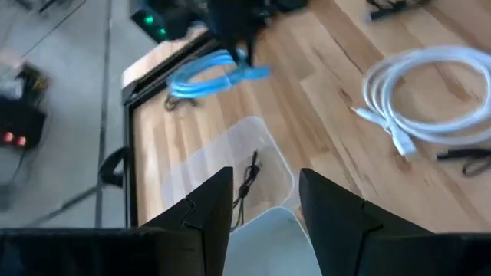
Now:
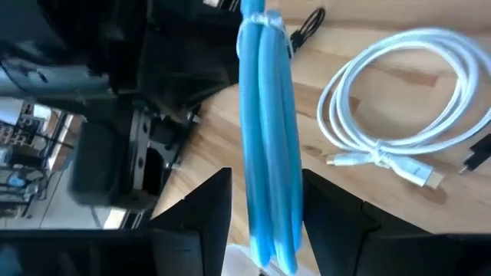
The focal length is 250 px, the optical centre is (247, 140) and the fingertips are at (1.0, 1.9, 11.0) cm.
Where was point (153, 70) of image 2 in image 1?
out of view
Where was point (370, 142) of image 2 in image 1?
[391, 112]
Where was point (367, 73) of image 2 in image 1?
[427, 67]
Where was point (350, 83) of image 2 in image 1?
[408, 68]
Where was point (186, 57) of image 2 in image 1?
out of view
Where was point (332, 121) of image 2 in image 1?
[375, 87]
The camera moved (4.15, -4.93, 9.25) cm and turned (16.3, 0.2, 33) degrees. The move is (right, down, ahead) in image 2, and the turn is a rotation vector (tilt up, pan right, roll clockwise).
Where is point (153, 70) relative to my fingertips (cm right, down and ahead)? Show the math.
Match in image 1: out of view, so can't triangulate
Estimated depth: about 12.5 cm
Right of the camera = (x - centre x) * depth / focal length = (153 - 247) * 12.5 / 250 = -4.7 cm
Down from the camera = (y - centre y) * depth / focal length = (70 - 140) * 12.5 / 250 = -3.5 cm
Offset = (right, down, depth) - fingertips = (-4.7, -3.5, 12.5) - (1.0, 1.9, 11.0) = (-5.7, -5.4, 1.5) cm
Is that point where the fingertips would close? no
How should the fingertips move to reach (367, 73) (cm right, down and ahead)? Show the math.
Match in image 1: (427, 67)
Lens distortion: small, but there's too little parallax to triangulate reliably
Estimated depth: about 30.2 cm
Right of the camera = (x - centre x) * depth / focal length = (367 - 247) * 30.2 / 250 = 14.5 cm
Down from the camera = (y - centre y) * depth / focal length = (73 - 140) * 30.2 / 250 = -8.1 cm
Offset = (right, down, depth) - fingertips = (14.5, -8.1, 30.2) - (1.0, 1.9, 11.0) = (13.5, -10.0, 19.2) cm
Is that point where the fingertips would close? no
